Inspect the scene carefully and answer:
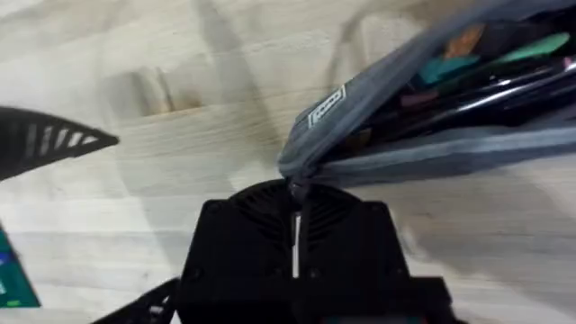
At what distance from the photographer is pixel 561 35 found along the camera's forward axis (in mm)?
190

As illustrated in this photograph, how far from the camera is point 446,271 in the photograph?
292 mm

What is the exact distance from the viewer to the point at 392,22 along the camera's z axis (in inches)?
9.80

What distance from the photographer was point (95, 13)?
335mm

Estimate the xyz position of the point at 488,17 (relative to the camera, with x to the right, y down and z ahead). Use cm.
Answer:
(11.3, -8.1, 18.9)

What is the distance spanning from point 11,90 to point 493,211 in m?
0.548

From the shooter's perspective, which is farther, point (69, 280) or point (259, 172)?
point (69, 280)

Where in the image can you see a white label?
[328,107]

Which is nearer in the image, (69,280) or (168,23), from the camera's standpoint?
(168,23)

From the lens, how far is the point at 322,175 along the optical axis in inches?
8.24

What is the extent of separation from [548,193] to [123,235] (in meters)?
0.450

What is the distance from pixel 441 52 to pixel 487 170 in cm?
10.8

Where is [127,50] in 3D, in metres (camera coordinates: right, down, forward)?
(-0.168, -0.109, 0.336)

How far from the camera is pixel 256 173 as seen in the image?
0.329 meters

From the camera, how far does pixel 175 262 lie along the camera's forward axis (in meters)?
0.404

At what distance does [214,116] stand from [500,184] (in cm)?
25.7

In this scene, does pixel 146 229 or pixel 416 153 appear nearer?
pixel 416 153

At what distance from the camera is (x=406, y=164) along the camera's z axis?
20.5 centimetres
